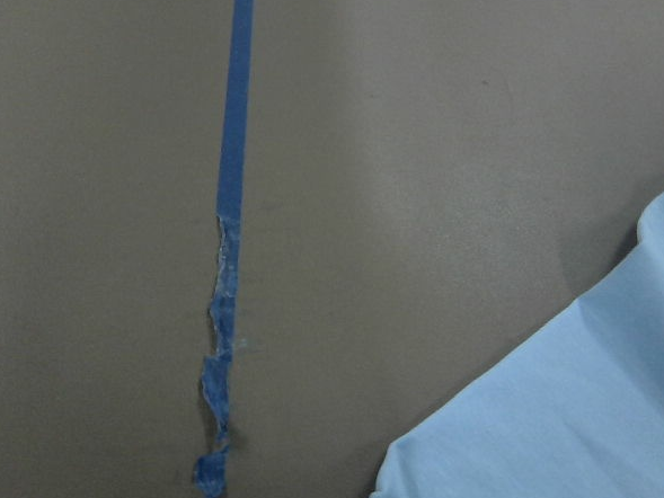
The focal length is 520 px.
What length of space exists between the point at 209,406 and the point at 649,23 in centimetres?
31.3

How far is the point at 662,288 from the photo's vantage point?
202 millimetres

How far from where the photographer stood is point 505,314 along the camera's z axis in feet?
0.654

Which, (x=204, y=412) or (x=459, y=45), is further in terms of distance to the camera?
(x=459, y=45)

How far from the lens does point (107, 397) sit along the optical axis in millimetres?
172

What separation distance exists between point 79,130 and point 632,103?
0.264 m

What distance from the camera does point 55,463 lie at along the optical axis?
16.1 centimetres

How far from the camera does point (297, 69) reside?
0.831 ft

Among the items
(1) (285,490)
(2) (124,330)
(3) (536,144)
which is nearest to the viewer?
(1) (285,490)

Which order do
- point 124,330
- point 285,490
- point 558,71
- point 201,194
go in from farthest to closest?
point 558,71, point 201,194, point 124,330, point 285,490

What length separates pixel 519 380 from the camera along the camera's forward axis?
18.7 centimetres

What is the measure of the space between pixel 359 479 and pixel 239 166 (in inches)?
5.16

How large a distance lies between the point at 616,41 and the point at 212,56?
0.218 meters

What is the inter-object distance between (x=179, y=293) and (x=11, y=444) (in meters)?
0.069

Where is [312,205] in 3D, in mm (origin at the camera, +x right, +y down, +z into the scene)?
(-8, -18, 216)

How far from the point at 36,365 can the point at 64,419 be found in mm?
22

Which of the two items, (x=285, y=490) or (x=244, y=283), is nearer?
(x=285, y=490)

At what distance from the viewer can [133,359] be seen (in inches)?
7.02

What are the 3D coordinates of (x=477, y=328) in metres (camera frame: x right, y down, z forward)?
(0.054, 0.030, 0.196)

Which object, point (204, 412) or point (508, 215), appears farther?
point (508, 215)

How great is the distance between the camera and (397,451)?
170 millimetres

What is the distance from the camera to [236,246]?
0.666 feet

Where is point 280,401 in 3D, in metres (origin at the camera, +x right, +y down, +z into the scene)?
(-0.017, 0.051, 0.176)
